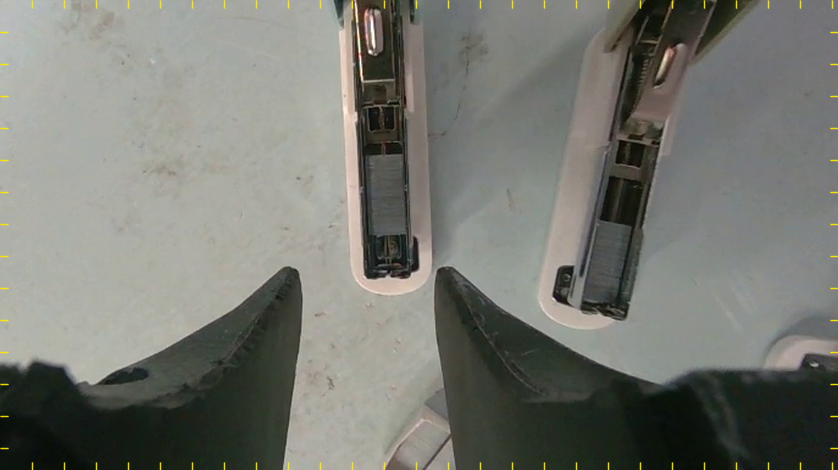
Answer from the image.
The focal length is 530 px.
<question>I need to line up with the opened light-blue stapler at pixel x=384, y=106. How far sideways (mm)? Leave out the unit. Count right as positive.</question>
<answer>6</answer>
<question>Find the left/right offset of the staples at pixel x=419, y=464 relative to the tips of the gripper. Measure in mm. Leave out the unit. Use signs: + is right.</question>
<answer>20</answer>
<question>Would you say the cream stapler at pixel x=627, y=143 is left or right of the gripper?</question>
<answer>right</answer>
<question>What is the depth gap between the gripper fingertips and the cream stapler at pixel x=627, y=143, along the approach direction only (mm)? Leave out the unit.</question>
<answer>38</answer>
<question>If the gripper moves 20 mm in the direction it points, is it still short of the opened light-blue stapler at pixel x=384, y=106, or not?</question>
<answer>Yep.</answer>
